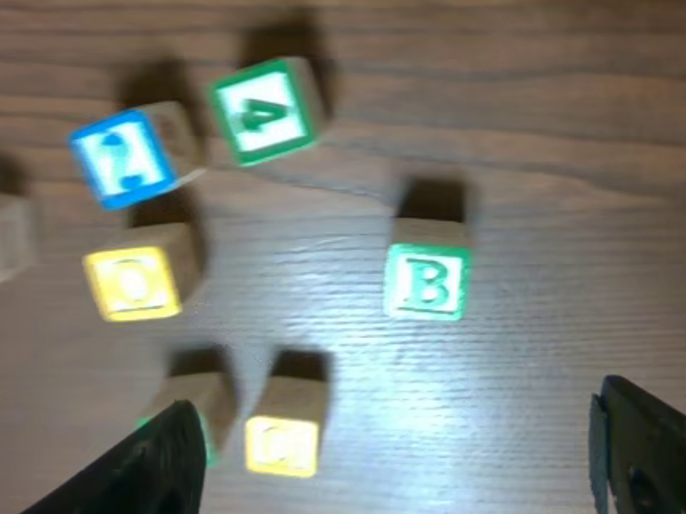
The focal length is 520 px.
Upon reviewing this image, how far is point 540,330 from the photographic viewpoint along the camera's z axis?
0.225m

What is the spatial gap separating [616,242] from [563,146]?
0.155 ft

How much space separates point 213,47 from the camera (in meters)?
0.199

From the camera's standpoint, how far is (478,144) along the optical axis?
0.199 m

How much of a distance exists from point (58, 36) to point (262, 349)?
153mm

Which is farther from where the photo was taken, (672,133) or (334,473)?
(334,473)

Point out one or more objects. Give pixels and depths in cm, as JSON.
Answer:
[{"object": "yellow block", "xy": [282, 436], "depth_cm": 22.8}]

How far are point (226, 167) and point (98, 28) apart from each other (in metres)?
0.070

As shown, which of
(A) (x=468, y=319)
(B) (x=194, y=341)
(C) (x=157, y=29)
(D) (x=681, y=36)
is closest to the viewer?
(D) (x=681, y=36)

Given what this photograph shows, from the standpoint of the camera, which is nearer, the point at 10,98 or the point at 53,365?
the point at 10,98

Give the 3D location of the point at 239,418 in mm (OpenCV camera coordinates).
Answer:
(-51, 80, 266)

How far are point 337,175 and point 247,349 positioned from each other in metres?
0.095

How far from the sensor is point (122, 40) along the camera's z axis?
20.3 cm

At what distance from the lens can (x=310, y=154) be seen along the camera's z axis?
210 mm

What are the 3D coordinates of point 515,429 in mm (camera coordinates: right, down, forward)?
(84, 84, 247)

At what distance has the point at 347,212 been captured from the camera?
0.712ft

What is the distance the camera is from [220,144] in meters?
0.214

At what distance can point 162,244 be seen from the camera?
205 mm
